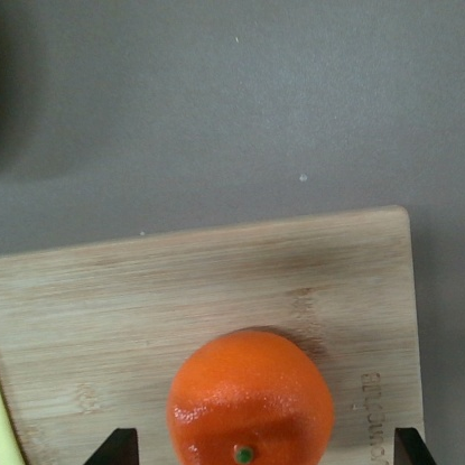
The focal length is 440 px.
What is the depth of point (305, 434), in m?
0.179
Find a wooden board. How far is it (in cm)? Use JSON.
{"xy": [270, 281], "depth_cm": 22.0}
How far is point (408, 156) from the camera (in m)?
0.219
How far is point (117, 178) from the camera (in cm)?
22.3
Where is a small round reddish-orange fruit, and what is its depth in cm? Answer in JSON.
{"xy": [252, 416], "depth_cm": 17.4}
